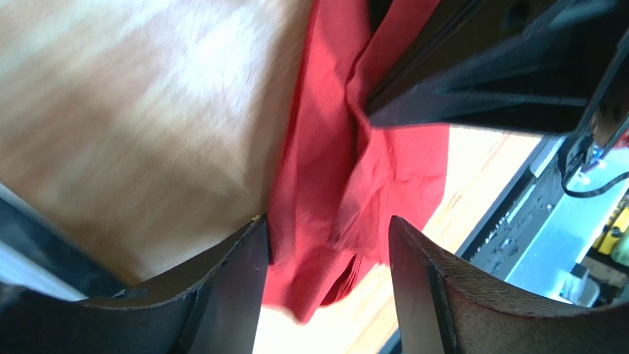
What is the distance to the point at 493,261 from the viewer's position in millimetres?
371

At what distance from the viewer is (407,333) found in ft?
0.365

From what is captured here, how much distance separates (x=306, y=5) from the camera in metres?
0.128

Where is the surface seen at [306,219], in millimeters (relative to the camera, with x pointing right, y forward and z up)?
(-3, 162, -19)

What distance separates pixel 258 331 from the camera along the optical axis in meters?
0.181

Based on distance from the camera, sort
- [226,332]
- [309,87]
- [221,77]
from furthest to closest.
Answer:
[309,87], [221,77], [226,332]

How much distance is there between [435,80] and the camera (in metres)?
0.122

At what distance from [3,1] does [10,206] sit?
0.158 feet

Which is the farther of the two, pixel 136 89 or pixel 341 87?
pixel 341 87

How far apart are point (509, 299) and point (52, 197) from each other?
0.117m

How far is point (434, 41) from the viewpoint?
0.122 metres

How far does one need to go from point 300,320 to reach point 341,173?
0.080 m

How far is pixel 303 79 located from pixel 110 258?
90 millimetres

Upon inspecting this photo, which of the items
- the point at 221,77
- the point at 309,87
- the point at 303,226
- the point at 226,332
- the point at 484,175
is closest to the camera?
the point at 226,332

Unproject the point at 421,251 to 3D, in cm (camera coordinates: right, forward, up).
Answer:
(3.1, 10.3, -2.1)

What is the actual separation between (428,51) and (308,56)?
4.3cm

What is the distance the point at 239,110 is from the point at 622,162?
0.632m

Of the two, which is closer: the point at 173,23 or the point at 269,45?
the point at 173,23

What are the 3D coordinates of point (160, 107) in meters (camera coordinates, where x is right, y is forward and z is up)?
(-0.046, 0.111, 0.021)

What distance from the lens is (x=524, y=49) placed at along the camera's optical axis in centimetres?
10.9

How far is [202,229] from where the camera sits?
0.137 metres

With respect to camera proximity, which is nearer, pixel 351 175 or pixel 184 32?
pixel 184 32

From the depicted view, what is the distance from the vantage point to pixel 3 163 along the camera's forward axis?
0.305 feet
